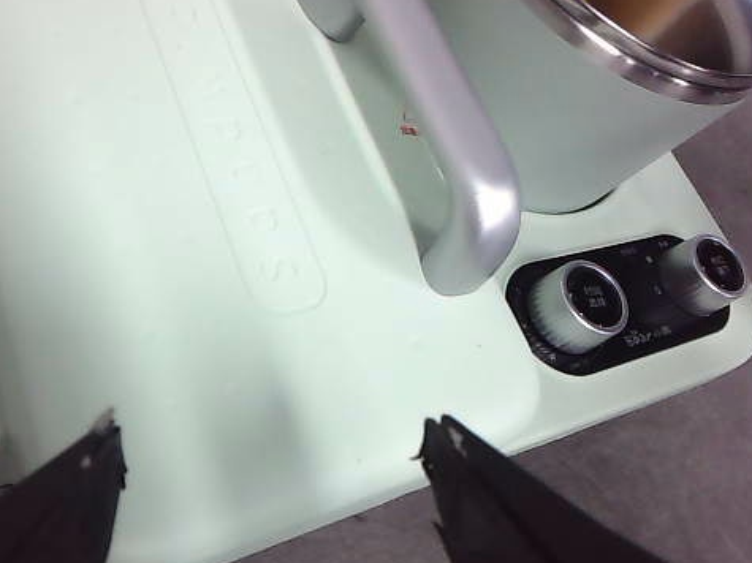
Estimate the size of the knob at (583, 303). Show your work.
Actual span ≈ 3.7 cm
Opposite edges: (540, 332), (616, 282)
Span in pixels = √((616 - 540)² + (332 - 282)²) = 91 px
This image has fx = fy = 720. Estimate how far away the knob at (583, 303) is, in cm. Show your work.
Distance from the camera = focal length × actual span / span in pixels = 720 × 3.7 / 91 = 29.3 cm
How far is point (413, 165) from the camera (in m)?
0.263
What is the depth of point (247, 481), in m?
0.189
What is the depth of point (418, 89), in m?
0.231
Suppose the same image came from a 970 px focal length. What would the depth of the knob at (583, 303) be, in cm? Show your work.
Distance from the camera = focal length × actual span / span in pixels = 970 × 3.7 / 91 = 39.4 cm
